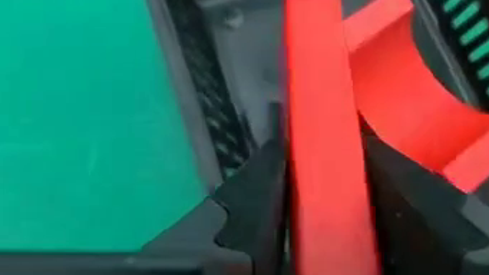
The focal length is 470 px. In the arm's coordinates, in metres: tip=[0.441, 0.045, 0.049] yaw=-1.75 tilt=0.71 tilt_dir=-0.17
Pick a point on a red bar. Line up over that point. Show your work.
Red bar: at (326, 176)
Spot straight below the gripper: (319, 156)
Gap right in the picture ≈ 0.000 m
Gap up in the picture ≈ -0.007 m
Picture right, in the arm's axes = (cos(yaw), sin(yaw)) = (cos(-1.75), sin(-1.75)) = (-0.178, -0.984)
Picture up, in the arm's axes = (-sin(yaw), cos(yaw)) = (0.984, -0.178)
Move = gap right × picture right + gap up × picture up = 0.000 × (-0.178, -0.984) + (-0.007) × (0.984, -0.178) = (-0.007, 0.001) m
New position = tip + move = (0.441, 0.045) + (-0.007, 0.001) = (0.434, 0.046) m
Distance to move = √((-0.007)² + 0.001²) = 0.007 m
Already lined up (within 0.02 m)? 0.007 < 0.02, so yes
